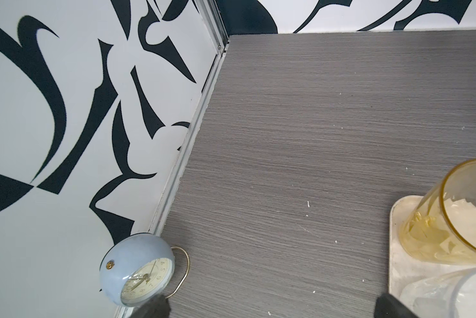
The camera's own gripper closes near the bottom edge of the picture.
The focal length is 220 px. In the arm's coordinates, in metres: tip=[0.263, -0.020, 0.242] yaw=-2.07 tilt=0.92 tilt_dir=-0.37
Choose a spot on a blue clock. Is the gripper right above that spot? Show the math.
Blue clock: at (135, 270)
Going straight down, the gripper lands at: (295, 299)
Gap right in the picture ≈ -0.189 m
Gap up in the picture ≈ 0.030 m
Picture right, in the arm's axes = (cos(yaw), sin(yaw)) = (cos(-2.07), sin(-2.07)) = (-0.479, -0.878)
Picture up, in the arm's axes = (-sin(yaw), cos(yaw)) = (0.878, -0.479)
Move = gap right × picture right + gap up × picture up = -0.189 × (-0.479, -0.878) + 0.030 × (0.878, -0.479) = (0.117, 0.152) m
Goal = tip + move = (0.263, -0.020) + (0.117, 0.152) = (0.380, 0.132) m
Length of the move = √(0.117² + 0.152²) = 0.192 m
Lined up (within 0.02 m)? 0.192 ≥ 0.02, so no
